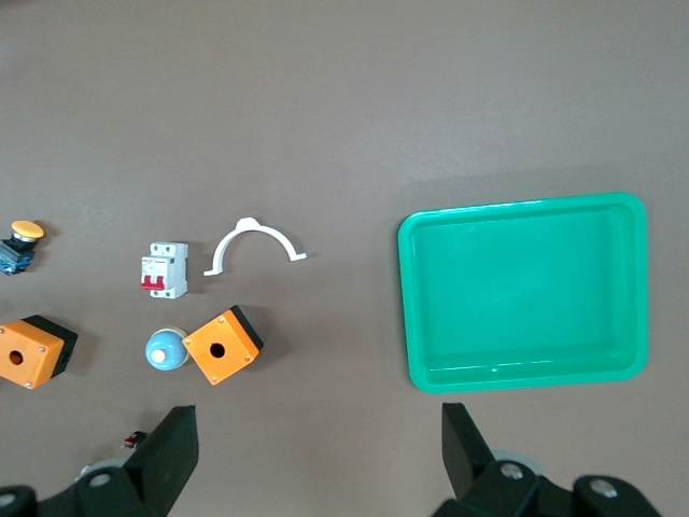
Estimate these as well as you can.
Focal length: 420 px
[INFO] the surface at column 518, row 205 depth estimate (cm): 56
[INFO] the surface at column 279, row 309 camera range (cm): 63
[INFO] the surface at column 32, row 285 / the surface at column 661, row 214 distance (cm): 94
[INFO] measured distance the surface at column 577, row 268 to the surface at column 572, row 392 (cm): 19
